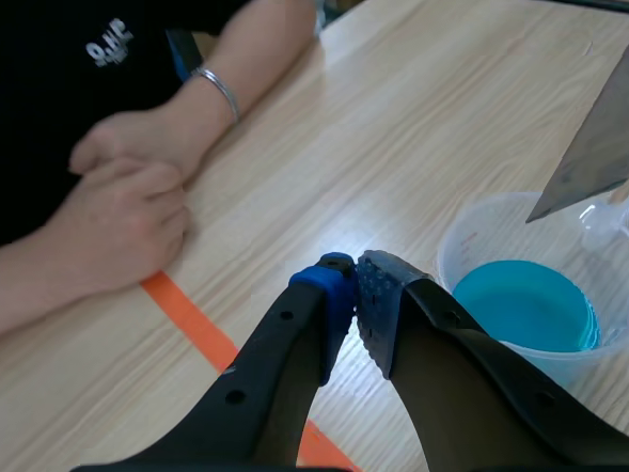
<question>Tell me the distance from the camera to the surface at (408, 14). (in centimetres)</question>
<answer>53.7</answer>
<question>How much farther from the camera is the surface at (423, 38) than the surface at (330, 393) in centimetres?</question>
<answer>23.6</answer>
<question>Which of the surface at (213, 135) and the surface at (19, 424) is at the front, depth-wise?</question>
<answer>surface at (19, 424)</answer>
